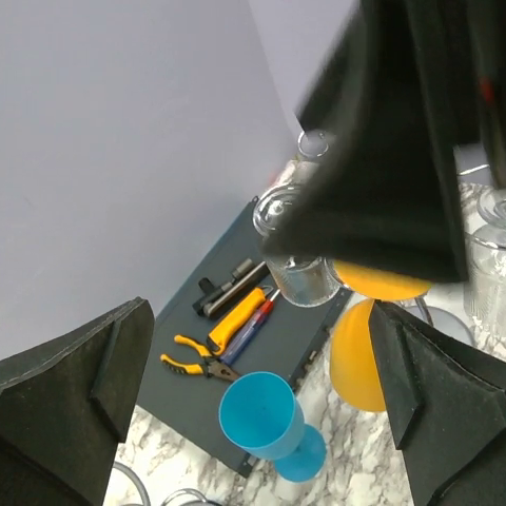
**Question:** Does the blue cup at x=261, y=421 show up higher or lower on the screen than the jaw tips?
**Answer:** The blue cup at x=261, y=421 is lower in the photo.

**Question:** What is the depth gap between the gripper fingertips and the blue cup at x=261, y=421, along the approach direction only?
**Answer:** Estimated 0.088 m.

